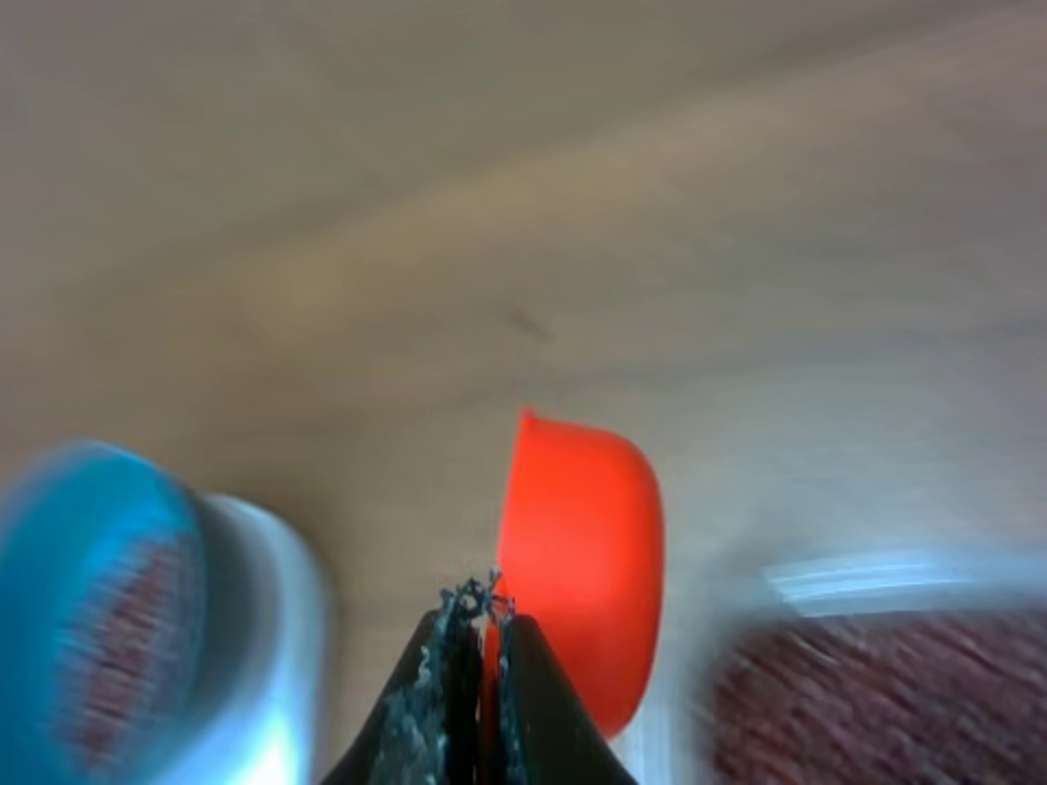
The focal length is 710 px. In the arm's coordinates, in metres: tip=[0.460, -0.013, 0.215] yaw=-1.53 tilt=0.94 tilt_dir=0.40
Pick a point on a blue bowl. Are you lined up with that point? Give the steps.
Blue bowl: pixel (94, 504)
Going straight down, the gripper lands at: (724, 689)
Offset right in the picture ~ -0.303 m
Offset up in the picture ~ 0.088 m
Picture right, in the arm's axes = (cos(yaw), sin(yaw)) = (cos(-1.53), sin(-1.53)) = (0.041, -0.999)
Picture up, in the arm's axes = (-sin(yaw), cos(yaw)) = (0.999, 0.041)
Move = offset right * picture right + offset up * picture up = -0.303 * (0.041, -0.999) + 0.088 * (0.999, 0.041) = (0.075, 0.306) m
Goal = tip + move = (0.460, -0.013) + (0.075, 0.306) = (0.535, 0.293) m
Distance to move = sqrt(0.075**2 + 0.306**2) = 0.315 m
Lined up (within 0.02 m)? 0.315 >= 0.02, so no
